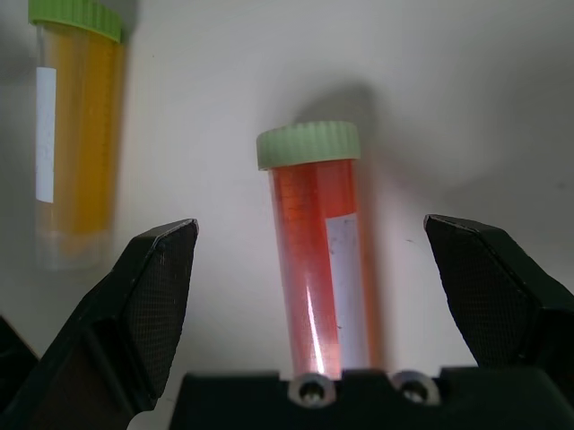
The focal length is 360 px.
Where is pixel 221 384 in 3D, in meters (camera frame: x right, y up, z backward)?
(-0.010, -0.026, -0.054)

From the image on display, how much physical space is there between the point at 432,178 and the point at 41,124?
155mm

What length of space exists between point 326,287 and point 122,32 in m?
0.142

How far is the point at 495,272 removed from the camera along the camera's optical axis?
7.1 centimetres

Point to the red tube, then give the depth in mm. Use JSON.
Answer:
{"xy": [319, 260], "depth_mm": 115}

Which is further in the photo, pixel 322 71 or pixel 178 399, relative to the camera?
pixel 322 71

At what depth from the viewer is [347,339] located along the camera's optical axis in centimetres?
11.7

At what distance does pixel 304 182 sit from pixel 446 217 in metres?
0.042

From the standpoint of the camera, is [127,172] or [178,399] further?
[127,172]

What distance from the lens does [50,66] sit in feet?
0.459

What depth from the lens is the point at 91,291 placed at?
0.066 metres

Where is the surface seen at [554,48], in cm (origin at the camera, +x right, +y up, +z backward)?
(7.9, 4.9, -10.4)

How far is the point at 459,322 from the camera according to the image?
3.40 inches

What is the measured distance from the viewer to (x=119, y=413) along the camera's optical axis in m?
0.064

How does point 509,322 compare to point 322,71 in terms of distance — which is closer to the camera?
point 509,322

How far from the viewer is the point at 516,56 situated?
108 millimetres

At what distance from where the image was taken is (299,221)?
0.375ft
